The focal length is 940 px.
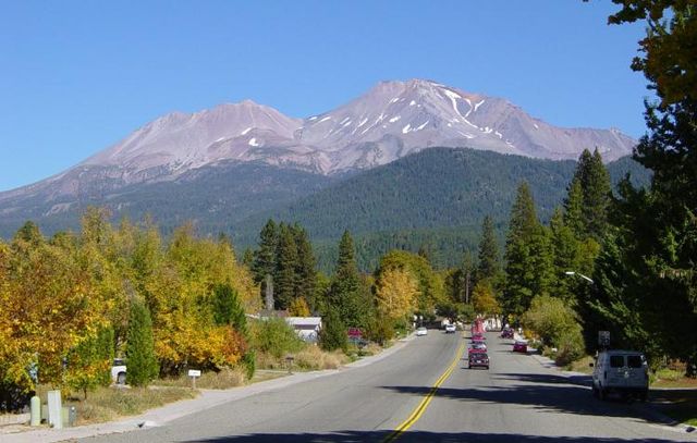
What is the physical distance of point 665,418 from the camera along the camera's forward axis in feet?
91.6

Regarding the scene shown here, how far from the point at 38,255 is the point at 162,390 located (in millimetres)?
9374

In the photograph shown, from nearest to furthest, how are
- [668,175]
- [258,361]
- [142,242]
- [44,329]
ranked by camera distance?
[44,329] < [668,175] < [142,242] < [258,361]

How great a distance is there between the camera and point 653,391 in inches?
1564

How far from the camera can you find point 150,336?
37000 mm

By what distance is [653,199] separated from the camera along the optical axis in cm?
3000

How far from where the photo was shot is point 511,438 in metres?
20.9

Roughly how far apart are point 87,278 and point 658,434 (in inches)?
615

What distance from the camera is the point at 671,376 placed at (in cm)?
4728

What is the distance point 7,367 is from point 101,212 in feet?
96.2

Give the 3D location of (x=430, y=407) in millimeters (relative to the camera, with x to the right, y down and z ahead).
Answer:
(2619, 5931, 30000)

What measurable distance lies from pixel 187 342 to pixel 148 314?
4044mm

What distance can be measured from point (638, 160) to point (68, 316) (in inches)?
708

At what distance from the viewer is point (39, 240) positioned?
52.2 metres

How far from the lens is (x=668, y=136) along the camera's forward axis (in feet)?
94.9

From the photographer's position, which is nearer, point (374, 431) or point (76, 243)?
point (374, 431)

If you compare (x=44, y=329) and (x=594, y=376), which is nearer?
(x=44, y=329)

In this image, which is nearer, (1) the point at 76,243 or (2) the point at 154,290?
(2) the point at 154,290

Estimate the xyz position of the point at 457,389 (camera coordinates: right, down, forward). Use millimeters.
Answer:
(4764, 7300, 41000)

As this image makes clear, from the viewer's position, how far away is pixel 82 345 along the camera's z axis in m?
30.8

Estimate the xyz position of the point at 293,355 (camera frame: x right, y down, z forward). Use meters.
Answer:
(-3.57, 8.69, 61.12)

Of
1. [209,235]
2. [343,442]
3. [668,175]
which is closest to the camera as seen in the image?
[343,442]

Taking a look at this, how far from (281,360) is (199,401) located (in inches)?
1052
